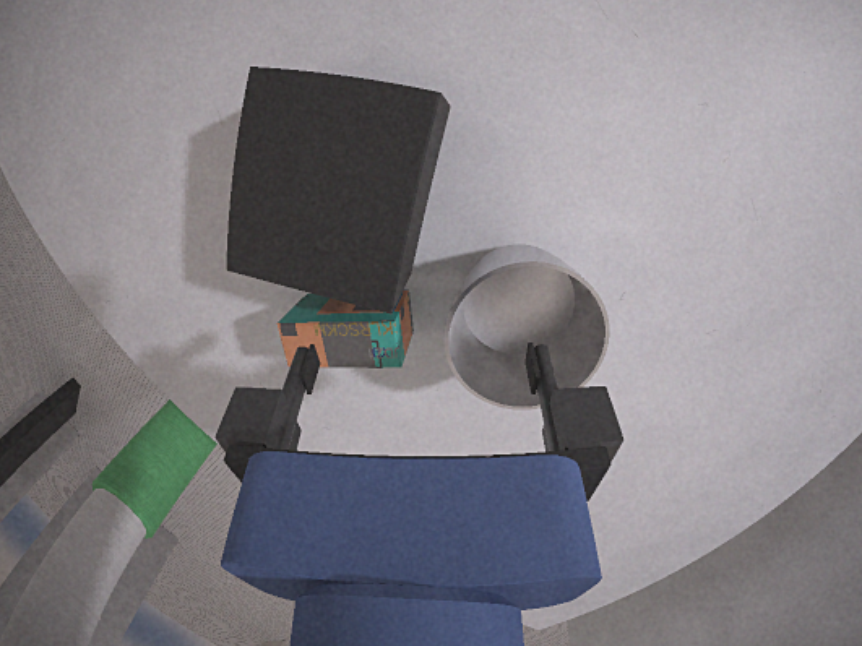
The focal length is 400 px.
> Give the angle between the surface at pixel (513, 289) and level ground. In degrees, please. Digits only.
0
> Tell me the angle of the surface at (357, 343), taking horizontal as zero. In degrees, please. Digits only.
0
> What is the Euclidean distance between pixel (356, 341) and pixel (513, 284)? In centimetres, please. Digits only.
7.3
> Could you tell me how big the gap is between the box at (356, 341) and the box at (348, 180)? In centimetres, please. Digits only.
0.8
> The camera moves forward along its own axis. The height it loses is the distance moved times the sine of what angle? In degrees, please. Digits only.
64
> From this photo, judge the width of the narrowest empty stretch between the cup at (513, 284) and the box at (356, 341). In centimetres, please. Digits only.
2.0
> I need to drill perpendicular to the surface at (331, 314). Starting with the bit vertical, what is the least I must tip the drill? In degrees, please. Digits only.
89
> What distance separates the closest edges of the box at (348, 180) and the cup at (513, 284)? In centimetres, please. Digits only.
2.0
